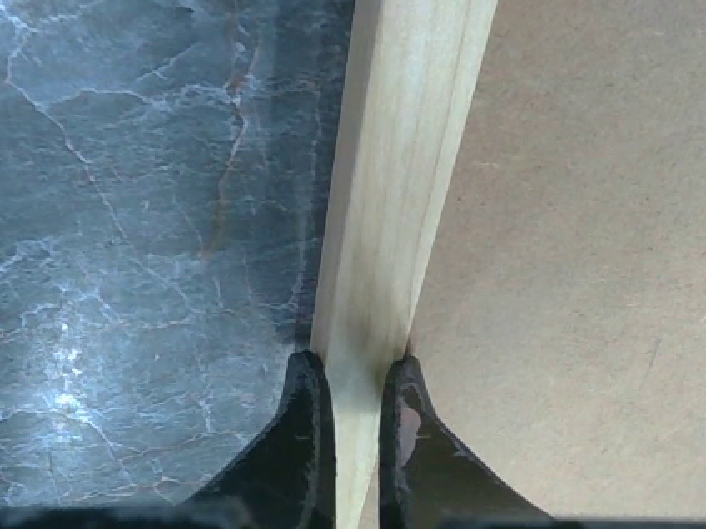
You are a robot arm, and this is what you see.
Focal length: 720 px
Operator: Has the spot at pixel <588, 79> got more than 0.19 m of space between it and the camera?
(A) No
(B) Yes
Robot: A
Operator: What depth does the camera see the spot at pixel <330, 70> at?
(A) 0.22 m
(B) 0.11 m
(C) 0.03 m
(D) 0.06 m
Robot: B
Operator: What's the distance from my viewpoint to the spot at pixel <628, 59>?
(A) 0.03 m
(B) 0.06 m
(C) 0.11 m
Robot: C
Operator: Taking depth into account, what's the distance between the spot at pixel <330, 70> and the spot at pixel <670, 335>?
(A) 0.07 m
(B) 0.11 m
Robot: B
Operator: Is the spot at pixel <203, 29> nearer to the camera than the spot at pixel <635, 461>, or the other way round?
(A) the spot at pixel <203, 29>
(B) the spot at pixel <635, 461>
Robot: A
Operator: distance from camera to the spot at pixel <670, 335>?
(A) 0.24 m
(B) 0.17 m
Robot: B
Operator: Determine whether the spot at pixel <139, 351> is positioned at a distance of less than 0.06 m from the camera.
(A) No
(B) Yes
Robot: A
